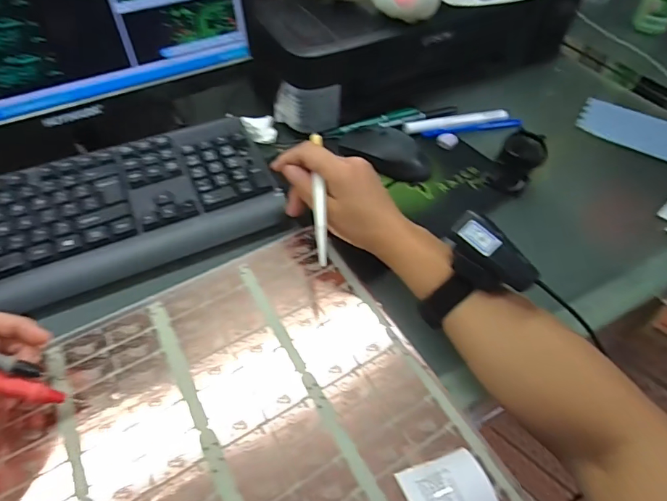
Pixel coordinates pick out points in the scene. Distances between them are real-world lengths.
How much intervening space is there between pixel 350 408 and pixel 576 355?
170 mm

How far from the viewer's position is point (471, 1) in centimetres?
54.1

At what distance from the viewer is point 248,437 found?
1.083 ft

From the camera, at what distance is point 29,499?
0.30m

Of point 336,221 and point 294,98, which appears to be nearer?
point 336,221

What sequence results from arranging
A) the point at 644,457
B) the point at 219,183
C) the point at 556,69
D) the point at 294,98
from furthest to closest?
the point at 556,69, the point at 294,98, the point at 219,183, the point at 644,457

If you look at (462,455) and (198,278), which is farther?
(198,278)

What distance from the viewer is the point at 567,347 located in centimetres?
32.8

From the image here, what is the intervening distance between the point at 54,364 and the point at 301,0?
1.605ft

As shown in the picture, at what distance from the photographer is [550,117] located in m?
0.93

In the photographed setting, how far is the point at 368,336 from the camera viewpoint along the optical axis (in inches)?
15.12

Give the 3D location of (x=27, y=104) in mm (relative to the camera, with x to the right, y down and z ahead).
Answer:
(-308, -148, 422)

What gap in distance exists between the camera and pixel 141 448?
12.70 inches

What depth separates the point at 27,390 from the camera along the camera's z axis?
309mm

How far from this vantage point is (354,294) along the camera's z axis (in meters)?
0.41

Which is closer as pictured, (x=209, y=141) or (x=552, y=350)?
(x=552, y=350)

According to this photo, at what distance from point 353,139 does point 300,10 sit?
17.4 centimetres

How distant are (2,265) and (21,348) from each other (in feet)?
0.33

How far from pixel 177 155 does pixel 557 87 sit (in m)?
0.80

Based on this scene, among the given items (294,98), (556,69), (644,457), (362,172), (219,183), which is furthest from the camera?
(556,69)

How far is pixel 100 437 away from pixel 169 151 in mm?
282

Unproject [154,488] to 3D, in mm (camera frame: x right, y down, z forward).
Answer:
(-123, 161, 308)

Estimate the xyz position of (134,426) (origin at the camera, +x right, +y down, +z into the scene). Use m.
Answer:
(-0.149, 0.129, 0.332)
